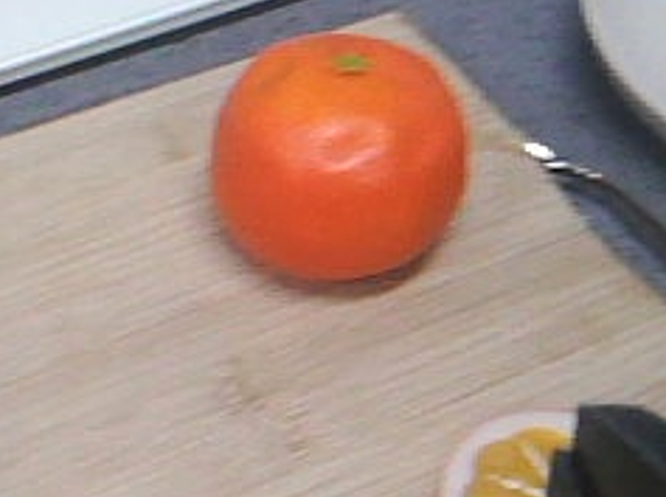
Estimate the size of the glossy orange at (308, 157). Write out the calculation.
Physical size ≈ 6.7 cm
Edge pixels: (212, 157), (467, 157)
Size in the image = 467 - 212 = 255 px
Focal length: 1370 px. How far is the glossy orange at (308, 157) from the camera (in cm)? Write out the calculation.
Depth = focal length · physical size / size in the image = 1370 · 6.7 / 255 = 36.0 cm
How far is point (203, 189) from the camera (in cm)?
41.2
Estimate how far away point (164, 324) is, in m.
0.376
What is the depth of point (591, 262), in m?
0.383
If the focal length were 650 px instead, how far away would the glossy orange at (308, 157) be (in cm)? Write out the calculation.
Depth = focal length · physical size / size in the image = 650 · 6.7 / 255 = 17.1 cm
